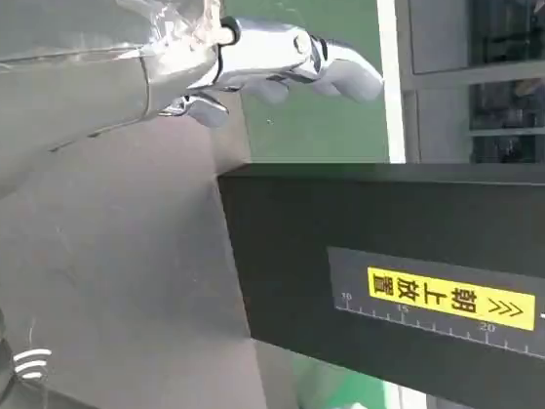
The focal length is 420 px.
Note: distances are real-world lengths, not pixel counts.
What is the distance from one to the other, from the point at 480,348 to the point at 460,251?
2.43 inches

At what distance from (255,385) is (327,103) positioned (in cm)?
31.7

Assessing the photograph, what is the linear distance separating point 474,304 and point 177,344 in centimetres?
20.0

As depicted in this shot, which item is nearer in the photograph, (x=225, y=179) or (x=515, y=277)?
(x=515, y=277)

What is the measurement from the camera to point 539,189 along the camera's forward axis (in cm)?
19.2

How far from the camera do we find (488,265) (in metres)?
0.218

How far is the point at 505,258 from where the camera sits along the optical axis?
211 mm

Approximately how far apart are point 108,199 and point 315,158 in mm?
273

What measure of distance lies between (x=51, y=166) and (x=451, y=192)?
0.698 ft

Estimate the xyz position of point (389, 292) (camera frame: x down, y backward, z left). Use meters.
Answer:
(0.055, -0.261, -0.074)

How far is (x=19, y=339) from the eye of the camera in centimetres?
21.6

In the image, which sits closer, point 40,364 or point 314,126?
point 40,364

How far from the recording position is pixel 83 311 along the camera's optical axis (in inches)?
9.57

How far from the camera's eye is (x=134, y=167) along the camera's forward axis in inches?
10.45

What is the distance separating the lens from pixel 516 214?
202mm

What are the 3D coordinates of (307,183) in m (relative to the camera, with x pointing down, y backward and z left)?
(-0.014, -0.274, -0.023)

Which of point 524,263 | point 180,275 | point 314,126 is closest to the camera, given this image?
point 524,263

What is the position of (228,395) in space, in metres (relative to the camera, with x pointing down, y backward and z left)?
(0.160, -0.349, 0.037)

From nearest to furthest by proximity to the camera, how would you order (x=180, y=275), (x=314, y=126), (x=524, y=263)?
(x=524, y=263) < (x=180, y=275) < (x=314, y=126)

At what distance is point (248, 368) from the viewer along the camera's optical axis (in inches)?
14.54

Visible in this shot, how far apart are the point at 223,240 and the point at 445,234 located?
172mm

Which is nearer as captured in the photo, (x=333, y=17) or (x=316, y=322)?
(x=316, y=322)

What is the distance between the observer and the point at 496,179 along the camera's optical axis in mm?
208
